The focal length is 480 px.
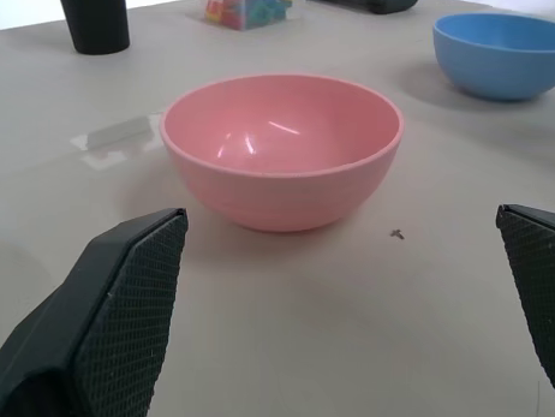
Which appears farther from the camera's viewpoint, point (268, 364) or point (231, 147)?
point (231, 147)

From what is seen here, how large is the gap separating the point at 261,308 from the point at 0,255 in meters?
0.152

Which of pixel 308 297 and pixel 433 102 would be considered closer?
pixel 308 297

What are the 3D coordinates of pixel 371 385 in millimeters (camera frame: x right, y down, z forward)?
(37, 69, 187)

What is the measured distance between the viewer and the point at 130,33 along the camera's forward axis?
2.103ft

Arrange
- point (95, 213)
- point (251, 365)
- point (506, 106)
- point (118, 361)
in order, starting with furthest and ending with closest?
point (506, 106) > point (95, 213) > point (251, 365) > point (118, 361)

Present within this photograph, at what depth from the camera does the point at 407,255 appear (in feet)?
0.816

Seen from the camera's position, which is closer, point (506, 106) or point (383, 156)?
point (383, 156)

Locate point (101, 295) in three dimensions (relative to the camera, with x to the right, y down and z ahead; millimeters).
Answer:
(-24, 12, 67)

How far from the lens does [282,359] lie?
0.201 m

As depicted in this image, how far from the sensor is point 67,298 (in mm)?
67

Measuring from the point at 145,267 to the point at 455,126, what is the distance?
344mm

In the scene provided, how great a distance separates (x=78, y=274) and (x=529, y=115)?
16.02 inches

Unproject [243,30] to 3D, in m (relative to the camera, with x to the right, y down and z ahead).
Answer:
(-0.047, -0.247, 0.646)

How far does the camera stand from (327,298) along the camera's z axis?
0.227 metres

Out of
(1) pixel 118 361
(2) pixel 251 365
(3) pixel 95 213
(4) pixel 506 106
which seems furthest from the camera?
(4) pixel 506 106

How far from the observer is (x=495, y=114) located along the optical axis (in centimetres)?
39.1

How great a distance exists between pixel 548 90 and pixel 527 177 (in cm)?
17.7

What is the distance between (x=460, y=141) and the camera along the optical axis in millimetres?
352

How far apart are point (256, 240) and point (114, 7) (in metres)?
0.419

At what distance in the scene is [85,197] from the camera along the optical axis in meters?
0.312

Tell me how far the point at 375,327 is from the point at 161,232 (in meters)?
0.147

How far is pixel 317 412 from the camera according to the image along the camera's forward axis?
7.05 inches
